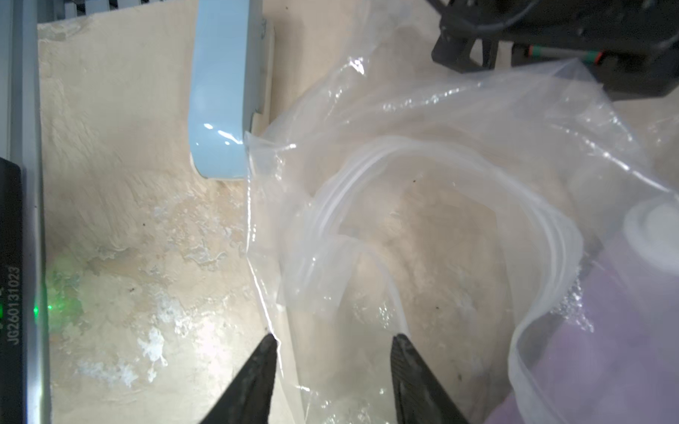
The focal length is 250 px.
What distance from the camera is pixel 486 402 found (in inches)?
6.28

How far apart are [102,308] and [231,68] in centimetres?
16.3

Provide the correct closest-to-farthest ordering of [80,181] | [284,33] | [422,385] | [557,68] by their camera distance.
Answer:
[422,385] → [557,68] → [80,181] → [284,33]

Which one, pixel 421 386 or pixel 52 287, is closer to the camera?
pixel 421 386

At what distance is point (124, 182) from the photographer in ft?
0.59

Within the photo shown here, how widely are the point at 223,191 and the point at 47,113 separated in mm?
153

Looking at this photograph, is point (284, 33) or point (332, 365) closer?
point (332, 365)

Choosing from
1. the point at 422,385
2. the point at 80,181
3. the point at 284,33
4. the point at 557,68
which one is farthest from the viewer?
the point at 284,33

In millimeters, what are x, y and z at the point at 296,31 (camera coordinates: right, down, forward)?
(-41, -158, 235)

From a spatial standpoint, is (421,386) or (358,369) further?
(358,369)

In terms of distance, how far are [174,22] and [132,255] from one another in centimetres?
19.9

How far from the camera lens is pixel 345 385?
153 millimetres

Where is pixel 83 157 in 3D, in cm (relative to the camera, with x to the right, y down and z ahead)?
(-19.1, -3.8, 18.4)

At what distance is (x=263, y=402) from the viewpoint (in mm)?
79

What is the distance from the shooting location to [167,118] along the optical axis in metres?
0.20

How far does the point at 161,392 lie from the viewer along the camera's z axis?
5.78 inches

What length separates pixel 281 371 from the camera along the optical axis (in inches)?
6.09

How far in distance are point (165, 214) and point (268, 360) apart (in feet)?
0.47

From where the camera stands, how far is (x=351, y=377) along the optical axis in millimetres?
155

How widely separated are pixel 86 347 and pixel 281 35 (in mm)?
263

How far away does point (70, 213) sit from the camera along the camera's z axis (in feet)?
0.56

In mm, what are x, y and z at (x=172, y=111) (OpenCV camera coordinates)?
(-135, -76, 201)

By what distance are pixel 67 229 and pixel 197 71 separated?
135 millimetres
